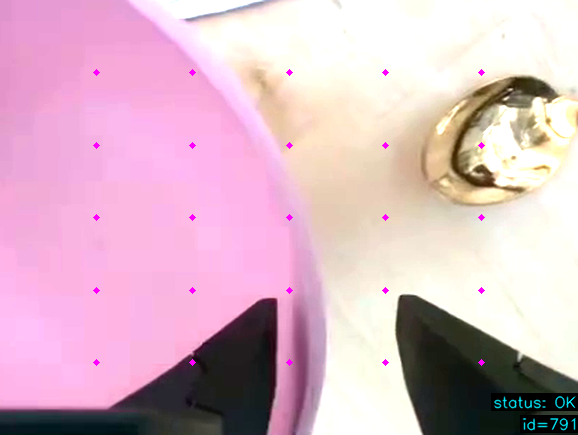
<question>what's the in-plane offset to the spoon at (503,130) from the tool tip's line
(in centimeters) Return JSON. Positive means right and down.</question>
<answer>{"right_cm": 5, "down_cm": -4}</answer>
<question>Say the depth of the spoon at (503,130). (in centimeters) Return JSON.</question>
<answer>{"answer_cm": 14}</answer>
